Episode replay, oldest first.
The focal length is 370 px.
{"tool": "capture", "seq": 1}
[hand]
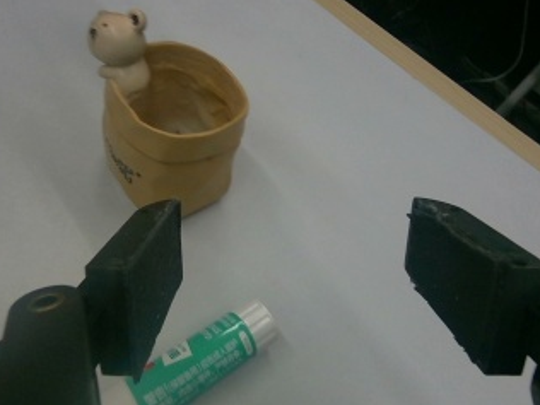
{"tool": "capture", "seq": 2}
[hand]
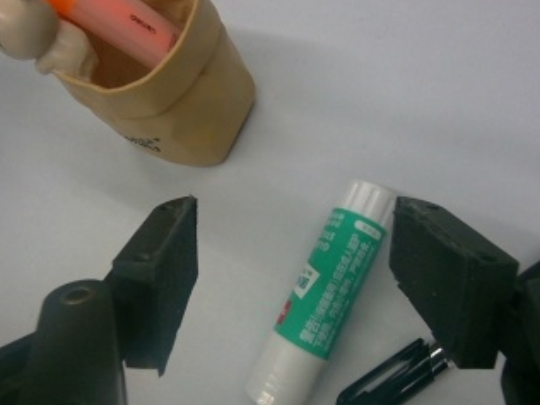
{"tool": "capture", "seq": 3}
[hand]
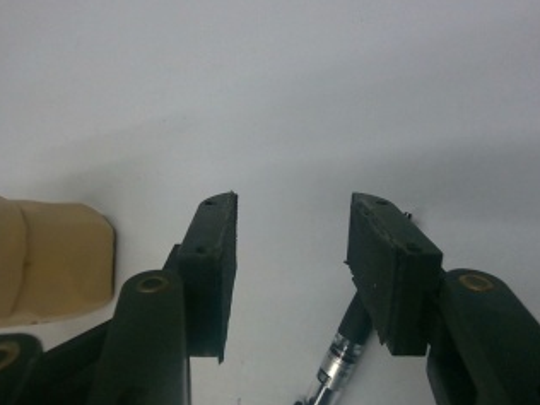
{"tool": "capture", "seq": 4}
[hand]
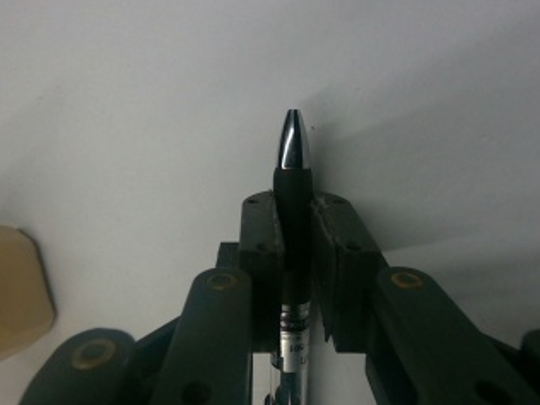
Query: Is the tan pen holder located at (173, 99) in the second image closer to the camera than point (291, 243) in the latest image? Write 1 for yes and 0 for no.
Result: 0
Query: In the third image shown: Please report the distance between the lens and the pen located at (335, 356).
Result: about 145 millimetres
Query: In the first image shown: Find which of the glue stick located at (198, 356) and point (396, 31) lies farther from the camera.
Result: point (396, 31)
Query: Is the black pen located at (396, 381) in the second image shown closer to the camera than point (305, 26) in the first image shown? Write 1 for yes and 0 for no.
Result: 1
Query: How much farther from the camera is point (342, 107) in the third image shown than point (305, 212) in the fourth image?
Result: 78 millimetres
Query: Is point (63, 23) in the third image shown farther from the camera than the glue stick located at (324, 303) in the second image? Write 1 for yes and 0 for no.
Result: 1
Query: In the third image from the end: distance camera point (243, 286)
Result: about 179 millimetres
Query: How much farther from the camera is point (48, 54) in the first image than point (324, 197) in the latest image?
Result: 198 millimetres
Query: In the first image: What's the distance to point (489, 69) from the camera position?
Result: about 1538 millimetres
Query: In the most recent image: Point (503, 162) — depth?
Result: about 91 millimetres
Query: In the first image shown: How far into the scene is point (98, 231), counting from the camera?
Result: about 214 millimetres
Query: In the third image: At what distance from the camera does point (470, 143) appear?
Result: about 144 millimetres
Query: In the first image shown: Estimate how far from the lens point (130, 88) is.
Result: about 181 millimetres
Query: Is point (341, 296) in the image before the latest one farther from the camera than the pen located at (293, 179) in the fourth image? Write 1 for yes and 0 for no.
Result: 1
